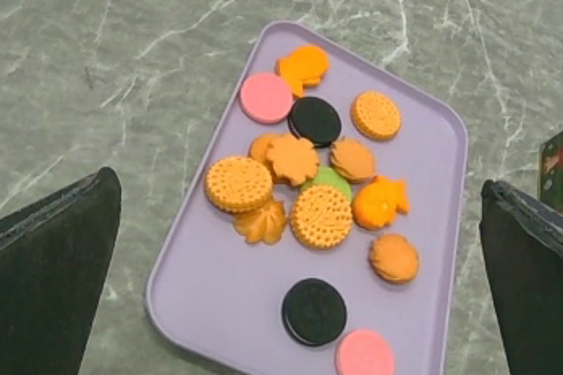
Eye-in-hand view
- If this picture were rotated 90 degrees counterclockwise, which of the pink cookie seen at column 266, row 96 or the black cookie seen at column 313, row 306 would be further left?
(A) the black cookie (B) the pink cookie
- B
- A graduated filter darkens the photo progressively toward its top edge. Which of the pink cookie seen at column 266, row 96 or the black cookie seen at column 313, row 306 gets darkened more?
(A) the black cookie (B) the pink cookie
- B
